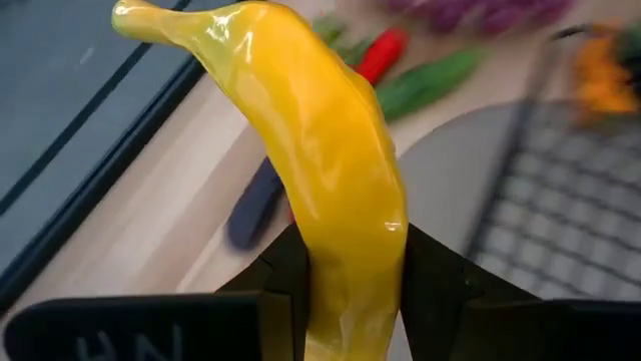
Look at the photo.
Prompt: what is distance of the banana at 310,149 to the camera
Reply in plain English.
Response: The range from the camera to the banana at 310,149 is 8.4 cm.

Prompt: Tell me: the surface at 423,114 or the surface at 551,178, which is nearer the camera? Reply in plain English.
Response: The surface at 423,114 and the surface at 551,178 differ in depth, and the closer of them is the surface at 551,178.

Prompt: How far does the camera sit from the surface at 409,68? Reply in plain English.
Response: The depth of the surface at 409,68 is 40.4 cm.

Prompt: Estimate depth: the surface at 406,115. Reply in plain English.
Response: The scene depth at the surface at 406,115 is 38.8 cm.

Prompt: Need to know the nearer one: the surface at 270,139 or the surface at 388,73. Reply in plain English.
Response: The surface at 270,139 and the surface at 388,73 differ in depth, and the closer of them is the surface at 270,139.

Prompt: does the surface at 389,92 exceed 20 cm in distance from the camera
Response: Yes.

